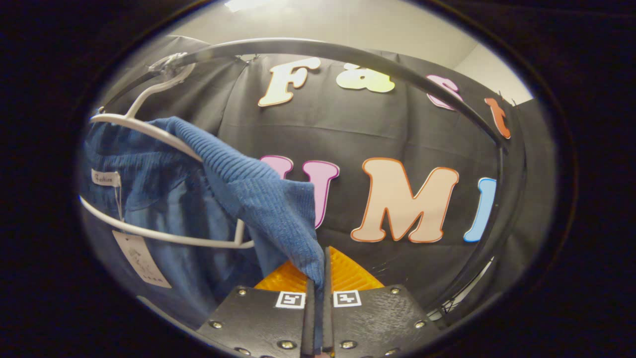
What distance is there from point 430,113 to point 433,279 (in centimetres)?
72.3

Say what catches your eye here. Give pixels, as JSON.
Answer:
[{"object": "rail", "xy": [397, 64]}, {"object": "paper tag", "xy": [141, 258]}]

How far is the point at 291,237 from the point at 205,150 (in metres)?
0.092

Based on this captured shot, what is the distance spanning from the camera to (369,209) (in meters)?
0.446

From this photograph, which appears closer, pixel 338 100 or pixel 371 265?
pixel 371 265

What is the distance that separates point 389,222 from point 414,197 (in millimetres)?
117

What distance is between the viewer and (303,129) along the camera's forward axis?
51.8cm

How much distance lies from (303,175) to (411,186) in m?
0.340

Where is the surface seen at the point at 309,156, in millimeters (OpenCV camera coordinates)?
(-30, -95, 502)

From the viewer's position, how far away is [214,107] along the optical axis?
576 millimetres

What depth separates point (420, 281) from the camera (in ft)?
1.302

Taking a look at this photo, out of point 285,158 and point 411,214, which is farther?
point 285,158

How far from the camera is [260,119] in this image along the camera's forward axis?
573 mm

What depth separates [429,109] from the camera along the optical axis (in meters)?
0.421

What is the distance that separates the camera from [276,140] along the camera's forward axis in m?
0.539

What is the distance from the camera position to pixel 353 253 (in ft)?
1.507

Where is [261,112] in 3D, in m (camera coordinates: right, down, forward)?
(-0.242, -0.338, 0.576)

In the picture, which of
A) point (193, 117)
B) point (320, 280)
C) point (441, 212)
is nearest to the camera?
point (320, 280)
